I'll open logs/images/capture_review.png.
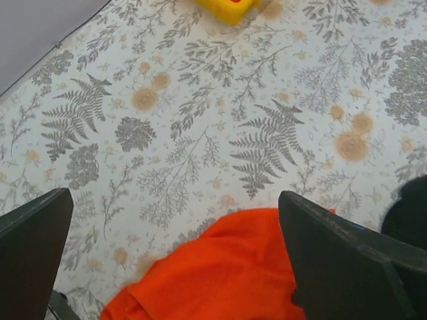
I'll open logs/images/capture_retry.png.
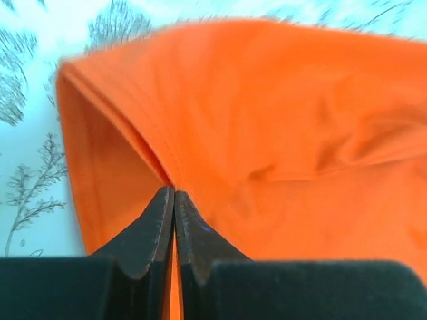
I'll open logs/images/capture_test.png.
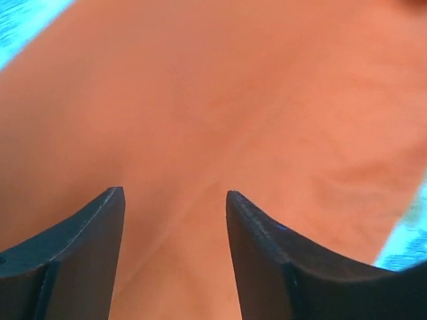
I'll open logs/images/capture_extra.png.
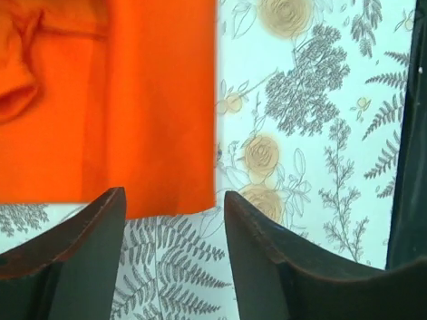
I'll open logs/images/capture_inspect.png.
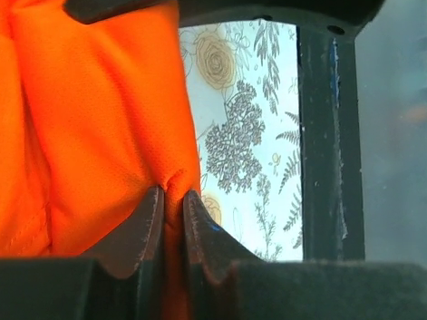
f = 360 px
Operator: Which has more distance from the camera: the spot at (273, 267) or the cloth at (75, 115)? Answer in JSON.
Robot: {"value": "cloth at (75, 115)"}
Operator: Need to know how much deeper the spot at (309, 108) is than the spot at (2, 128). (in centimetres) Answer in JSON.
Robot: {"value_cm": 20.8}
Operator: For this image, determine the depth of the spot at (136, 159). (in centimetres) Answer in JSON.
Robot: {"value_cm": 13.5}
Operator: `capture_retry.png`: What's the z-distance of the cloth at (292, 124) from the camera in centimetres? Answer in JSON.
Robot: {"value_cm": 27.9}
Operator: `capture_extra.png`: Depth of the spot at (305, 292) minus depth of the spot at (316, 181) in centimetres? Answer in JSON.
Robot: {"value_cm": -21.5}
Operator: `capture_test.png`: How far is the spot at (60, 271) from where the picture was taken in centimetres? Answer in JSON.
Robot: {"value_cm": 7.0}
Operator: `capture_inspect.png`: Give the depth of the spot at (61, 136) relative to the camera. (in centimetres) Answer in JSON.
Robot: {"value_cm": 13.7}
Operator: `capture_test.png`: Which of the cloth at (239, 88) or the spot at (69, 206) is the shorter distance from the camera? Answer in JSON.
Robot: {"value": "spot at (69, 206)"}
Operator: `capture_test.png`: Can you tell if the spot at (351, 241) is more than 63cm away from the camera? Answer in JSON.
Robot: {"value": false}
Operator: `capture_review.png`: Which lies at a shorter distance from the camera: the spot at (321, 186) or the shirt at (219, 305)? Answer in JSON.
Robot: {"value": "shirt at (219, 305)"}
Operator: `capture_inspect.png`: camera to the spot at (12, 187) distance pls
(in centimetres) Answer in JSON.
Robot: {"value_cm": 13.4}
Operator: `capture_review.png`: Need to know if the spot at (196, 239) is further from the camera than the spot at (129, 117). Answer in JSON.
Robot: {"value": false}
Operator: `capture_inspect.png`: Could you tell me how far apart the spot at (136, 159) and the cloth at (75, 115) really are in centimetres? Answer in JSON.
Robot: {"value_cm": 3.0}
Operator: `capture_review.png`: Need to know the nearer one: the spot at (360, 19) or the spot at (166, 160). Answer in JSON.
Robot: {"value": "spot at (166, 160)"}
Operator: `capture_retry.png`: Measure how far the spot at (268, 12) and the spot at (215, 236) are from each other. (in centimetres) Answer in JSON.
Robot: {"value_cm": 22.9}
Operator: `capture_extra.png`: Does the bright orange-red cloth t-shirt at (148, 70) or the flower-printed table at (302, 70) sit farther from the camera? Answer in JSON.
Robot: {"value": "flower-printed table"}
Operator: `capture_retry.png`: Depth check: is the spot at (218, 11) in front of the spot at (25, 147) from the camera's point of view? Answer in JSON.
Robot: {"value": false}
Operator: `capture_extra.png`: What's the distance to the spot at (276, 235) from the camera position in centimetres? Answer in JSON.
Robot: {"value_cm": 9.6}
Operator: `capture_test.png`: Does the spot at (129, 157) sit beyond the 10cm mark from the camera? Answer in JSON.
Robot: {"value": true}
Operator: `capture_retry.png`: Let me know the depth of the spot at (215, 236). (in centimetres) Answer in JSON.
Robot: {"value_cm": 9.4}
